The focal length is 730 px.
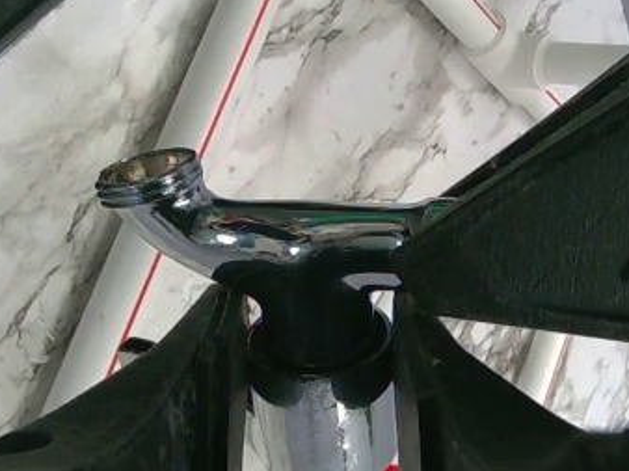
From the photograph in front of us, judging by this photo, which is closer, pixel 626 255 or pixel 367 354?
pixel 626 255

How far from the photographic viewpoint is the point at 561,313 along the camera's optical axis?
114 millimetres

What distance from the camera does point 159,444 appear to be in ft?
0.254

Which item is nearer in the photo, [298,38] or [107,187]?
[107,187]

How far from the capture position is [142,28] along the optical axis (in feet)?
1.010

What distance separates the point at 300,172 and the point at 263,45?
0.069 metres

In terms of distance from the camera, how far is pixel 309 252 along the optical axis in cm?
12.6

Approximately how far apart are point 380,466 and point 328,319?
37mm

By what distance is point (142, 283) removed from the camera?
301 mm

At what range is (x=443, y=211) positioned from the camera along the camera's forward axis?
4.78 inches

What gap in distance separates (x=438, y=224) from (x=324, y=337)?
31 millimetres

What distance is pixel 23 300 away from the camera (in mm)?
297

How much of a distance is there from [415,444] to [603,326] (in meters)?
0.042

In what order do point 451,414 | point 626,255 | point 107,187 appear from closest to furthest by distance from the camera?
1. point 451,414
2. point 626,255
3. point 107,187

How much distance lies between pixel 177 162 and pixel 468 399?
0.233ft

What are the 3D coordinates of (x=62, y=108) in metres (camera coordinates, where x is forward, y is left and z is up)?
(0.292, 0.100, 0.050)

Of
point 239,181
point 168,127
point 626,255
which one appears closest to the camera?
point 626,255

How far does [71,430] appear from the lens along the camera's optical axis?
79 millimetres

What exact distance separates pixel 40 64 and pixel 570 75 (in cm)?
29.5

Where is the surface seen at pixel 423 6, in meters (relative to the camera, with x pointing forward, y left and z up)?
(0.422, -0.064, 0.135)

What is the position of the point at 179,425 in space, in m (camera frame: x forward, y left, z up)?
(0.085, 0.015, -0.022)

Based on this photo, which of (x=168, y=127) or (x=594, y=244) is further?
(x=168, y=127)

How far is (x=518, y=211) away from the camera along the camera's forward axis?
0.111 metres
